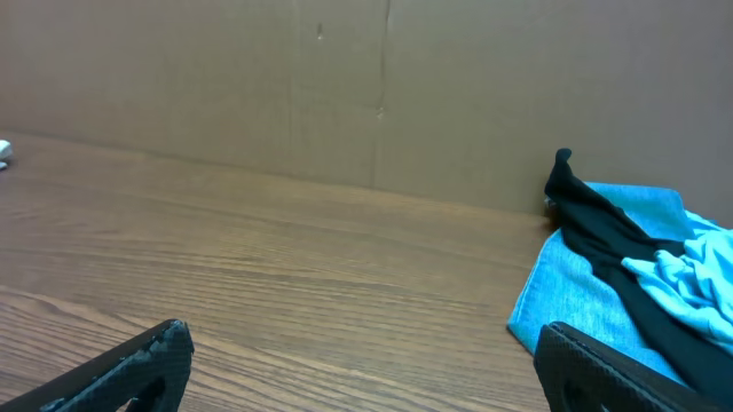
Input: Which side would I find the blue garment at (566, 296) on relative to my fingers, left or right?
Output: right
Input: What advance is still needed to bring the fingertips level with the blue garment at (566, 296)? (in metres) Roughly is fine.
Output: around 0.25 m
